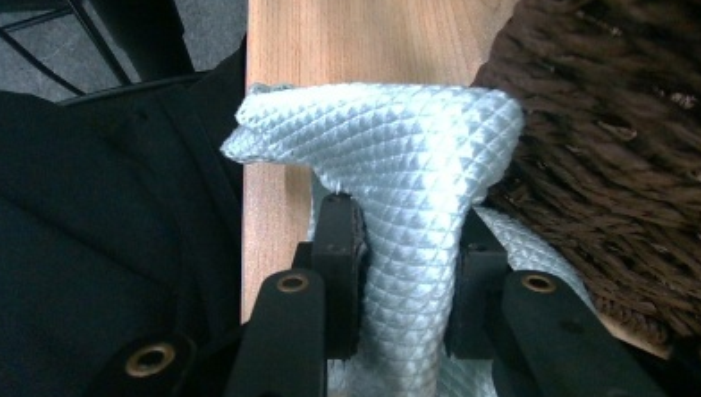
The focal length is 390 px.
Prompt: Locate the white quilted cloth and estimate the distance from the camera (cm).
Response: (x=381, y=152), 7.6 cm

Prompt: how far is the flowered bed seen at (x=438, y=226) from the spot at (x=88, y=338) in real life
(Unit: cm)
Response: not in this picture

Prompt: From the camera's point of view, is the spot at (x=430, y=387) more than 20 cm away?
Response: no

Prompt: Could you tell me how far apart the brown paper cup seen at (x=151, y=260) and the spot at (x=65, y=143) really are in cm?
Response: not visible

